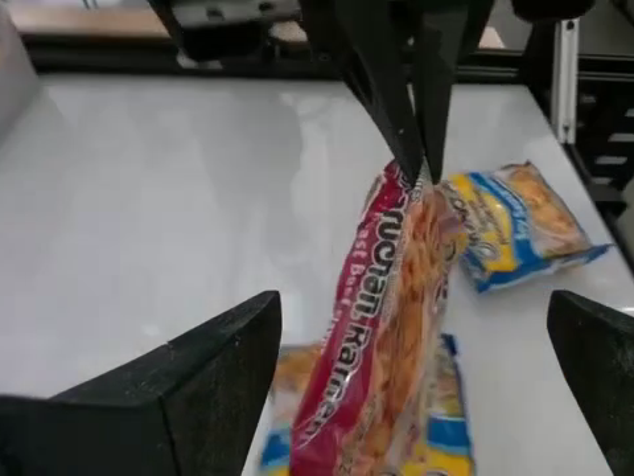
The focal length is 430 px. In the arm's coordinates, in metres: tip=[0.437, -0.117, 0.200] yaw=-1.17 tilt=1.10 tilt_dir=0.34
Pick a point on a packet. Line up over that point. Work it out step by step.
Packet: at (527, 239)
Going straight down, the gripper lands at: (400, 369)
Gap right in the picture ≈ 0.125 m
Gap up in the picture ≈ 0.173 m
Picture right, in the arm's axes = (cos(yaw), sin(yaw)) = (cos(-1.17), sin(-1.17)) = (0.390, -0.921)
Picture up, in the arm's axes = (-sin(yaw), cos(yaw)) = (0.921, 0.390)
Move = gap right * picture right + gap up * picture up = 0.125 * (0.390, -0.921) + 0.173 * (0.921, 0.390) = (0.208, -0.048) m
Goal = tip + move = (0.437, -0.117) + (0.208, -0.048) = (0.645, -0.165) m
Distance to move = sqrt(0.208^2 + (-0.048)^2) = 0.213 m
Lined up already (within 0.02 m)? 0.213 >= 0.02, so no
